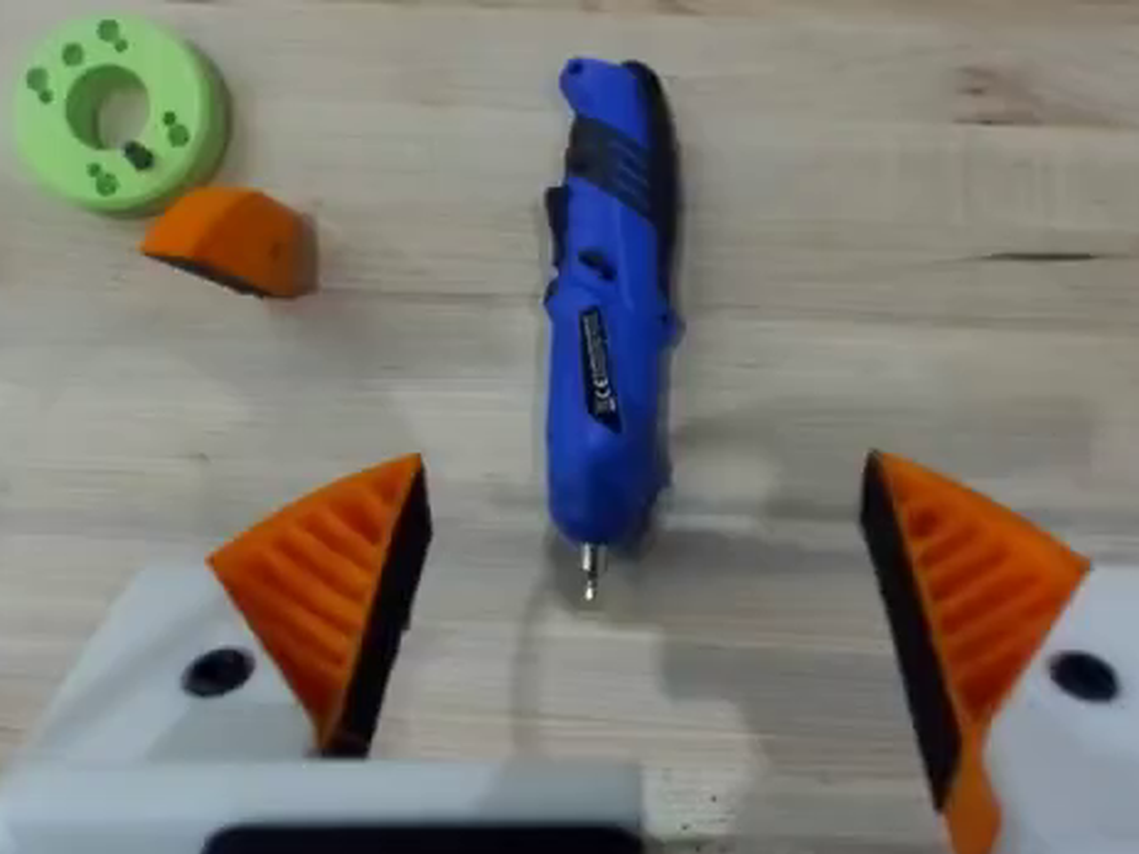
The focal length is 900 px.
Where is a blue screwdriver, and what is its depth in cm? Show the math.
Pixel: (611, 306)
Edge pixels: (606, 547), (616, 63)
Size in pixels = √((616 - 606)² + (547 - 63)²) = 484 px
Actual size ≈ 20.0 cm
Depth = focal length · actual size / size in pixels = 900 · 20.0 / 484 = 37.2 cm
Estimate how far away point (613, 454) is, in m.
0.36
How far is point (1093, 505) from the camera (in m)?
0.39
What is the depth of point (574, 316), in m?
0.36
